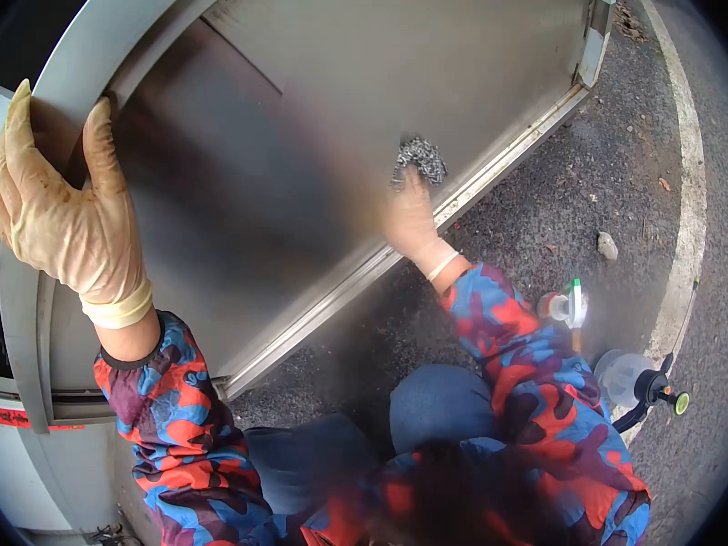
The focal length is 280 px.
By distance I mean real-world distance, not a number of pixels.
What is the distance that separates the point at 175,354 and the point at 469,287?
340 millimetres

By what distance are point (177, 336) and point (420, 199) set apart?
33.3 cm

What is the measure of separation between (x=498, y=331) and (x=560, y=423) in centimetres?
16.8

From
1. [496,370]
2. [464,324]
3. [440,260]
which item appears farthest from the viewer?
[440,260]

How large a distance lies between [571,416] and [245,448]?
13.72 inches

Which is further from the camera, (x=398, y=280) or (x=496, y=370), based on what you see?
(x=398, y=280)

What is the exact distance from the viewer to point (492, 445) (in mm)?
186

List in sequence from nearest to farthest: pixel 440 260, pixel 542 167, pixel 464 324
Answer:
pixel 464 324, pixel 440 260, pixel 542 167

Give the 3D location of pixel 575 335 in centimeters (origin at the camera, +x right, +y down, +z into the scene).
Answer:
(56.3, 16.6, 56.5)

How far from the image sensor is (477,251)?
709 millimetres

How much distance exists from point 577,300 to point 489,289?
0.272 meters

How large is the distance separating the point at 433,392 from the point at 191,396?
0.249 metres

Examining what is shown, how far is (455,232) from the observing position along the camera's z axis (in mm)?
736

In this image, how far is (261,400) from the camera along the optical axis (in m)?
0.894

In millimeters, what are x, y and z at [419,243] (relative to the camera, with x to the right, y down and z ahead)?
(78, -41, 383)

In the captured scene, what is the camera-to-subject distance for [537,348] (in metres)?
0.271

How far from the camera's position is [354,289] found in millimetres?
610

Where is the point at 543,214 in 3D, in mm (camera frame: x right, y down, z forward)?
(504, -162, 650)

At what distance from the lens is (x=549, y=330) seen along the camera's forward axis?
0.291 m

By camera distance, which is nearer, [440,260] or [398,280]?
[440,260]

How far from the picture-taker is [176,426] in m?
0.177

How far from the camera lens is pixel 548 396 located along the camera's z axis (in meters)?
0.199
